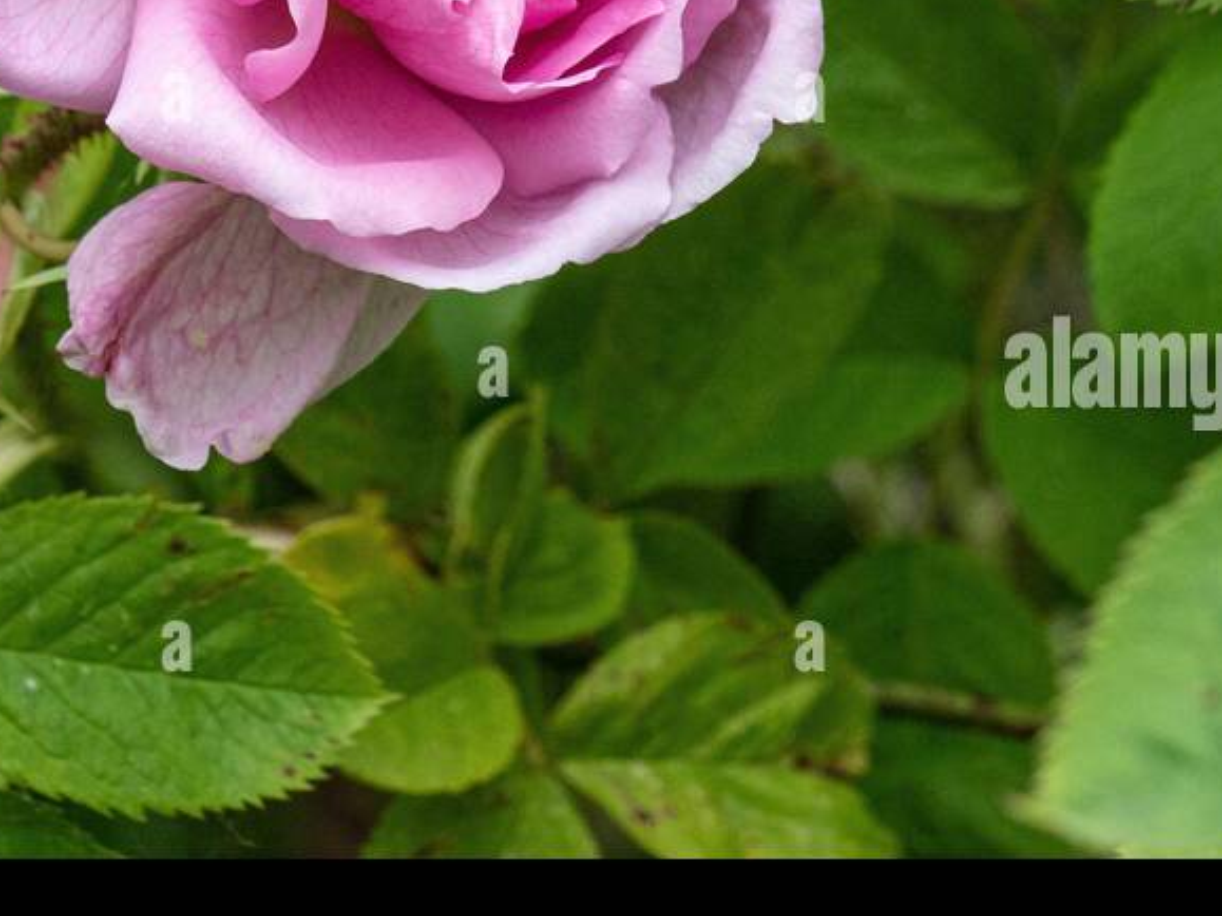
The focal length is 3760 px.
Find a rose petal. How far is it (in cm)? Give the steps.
Location: (218, 323)
Edges: (68, 298), (387, 345)
Size in pixels = √((387 - 68)² + (345 - 298)²) = 322 px
True size ≈ 2.3 cm
Depth = focal length × true size / size in pixels = 3760 × 2.3 / 322 = 26.9 cm
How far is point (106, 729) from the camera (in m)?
0.29
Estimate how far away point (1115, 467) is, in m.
0.36
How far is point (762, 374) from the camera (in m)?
0.36
